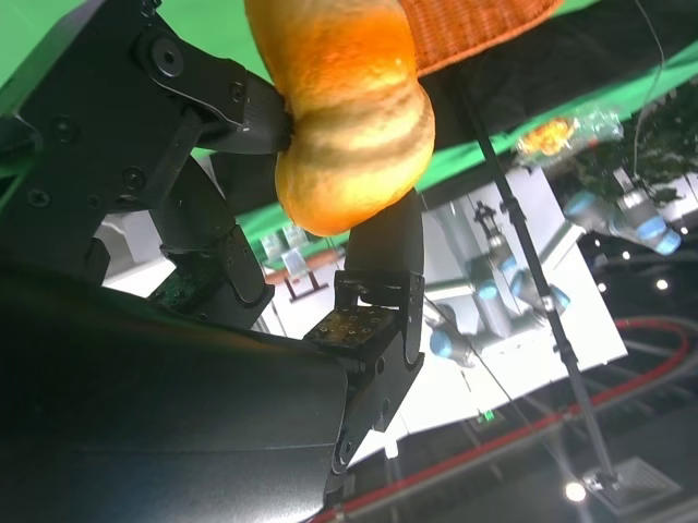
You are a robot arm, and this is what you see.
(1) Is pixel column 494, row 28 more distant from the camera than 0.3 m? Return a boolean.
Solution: true
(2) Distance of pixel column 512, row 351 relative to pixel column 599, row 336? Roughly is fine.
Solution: approximately 0.5 m
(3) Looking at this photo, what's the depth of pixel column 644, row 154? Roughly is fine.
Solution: approximately 3.7 m
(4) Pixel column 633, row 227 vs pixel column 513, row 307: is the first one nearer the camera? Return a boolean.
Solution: true
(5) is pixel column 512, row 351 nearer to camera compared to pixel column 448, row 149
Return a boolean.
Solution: false
